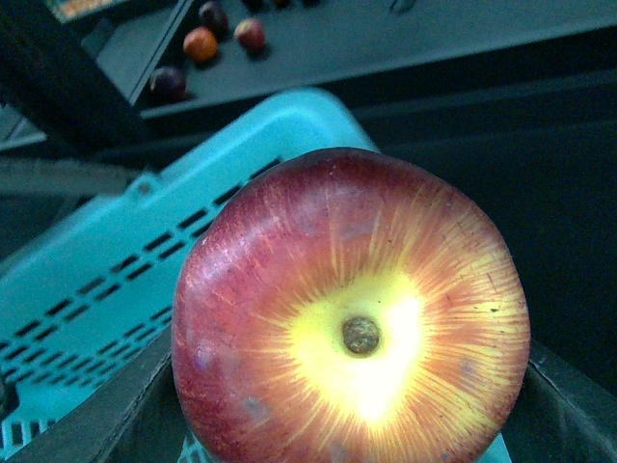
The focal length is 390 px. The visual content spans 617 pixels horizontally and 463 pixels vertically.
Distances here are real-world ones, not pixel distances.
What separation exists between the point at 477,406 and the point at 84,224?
0.822 ft

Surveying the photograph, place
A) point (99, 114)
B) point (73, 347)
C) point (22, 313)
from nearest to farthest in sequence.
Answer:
point (22, 313), point (73, 347), point (99, 114)

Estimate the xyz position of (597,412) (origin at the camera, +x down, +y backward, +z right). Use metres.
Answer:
(0.029, -0.063, 0.048)

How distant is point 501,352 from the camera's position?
6.5 cm

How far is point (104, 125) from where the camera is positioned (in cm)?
74.4

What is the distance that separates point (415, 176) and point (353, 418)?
0.04m

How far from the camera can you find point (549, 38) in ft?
1.85

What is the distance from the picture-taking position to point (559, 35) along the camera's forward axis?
0.56 metres

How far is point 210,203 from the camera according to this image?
0.26m

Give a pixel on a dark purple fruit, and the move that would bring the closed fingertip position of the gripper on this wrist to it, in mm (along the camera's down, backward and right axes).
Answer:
(166, 81), offset (-380, -782, -337)

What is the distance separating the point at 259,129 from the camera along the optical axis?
23.7 centimetres

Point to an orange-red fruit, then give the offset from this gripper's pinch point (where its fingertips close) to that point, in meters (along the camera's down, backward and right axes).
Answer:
(201, 43), offset (-0.505, -0.856, -0.278)

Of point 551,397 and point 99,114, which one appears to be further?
point 99,114

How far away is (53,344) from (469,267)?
0.33 metres

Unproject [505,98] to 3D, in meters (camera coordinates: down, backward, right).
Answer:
(-0.194, -0.538, 0.278)

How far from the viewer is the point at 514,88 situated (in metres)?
0.54

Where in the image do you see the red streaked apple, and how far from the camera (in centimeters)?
[352,319], 6.6 centimeters

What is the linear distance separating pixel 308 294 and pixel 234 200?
23mm

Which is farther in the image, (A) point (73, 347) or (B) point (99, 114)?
(B) point (99, 114)

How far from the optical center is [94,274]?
267mm

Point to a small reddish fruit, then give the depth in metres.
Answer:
(252, 33), 0.902 metres
